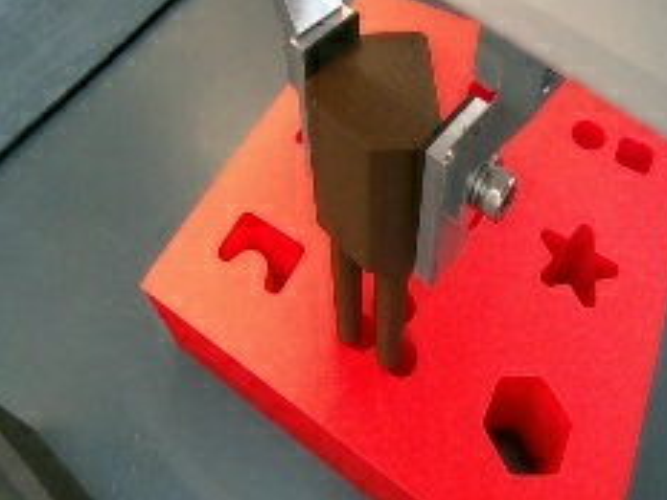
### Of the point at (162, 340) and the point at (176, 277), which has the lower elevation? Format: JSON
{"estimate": "point at (162, 340)"}

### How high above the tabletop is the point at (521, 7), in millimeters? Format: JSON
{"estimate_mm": 189}

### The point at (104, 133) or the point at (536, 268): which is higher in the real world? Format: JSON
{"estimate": "point at (536, 268)"}

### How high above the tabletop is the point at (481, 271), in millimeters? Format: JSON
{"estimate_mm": 49}

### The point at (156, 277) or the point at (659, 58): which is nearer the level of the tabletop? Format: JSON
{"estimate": "point at (156, 277)"}

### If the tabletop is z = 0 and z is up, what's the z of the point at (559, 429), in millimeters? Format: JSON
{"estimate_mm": 40}

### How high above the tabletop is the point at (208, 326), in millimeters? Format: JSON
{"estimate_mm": 49}

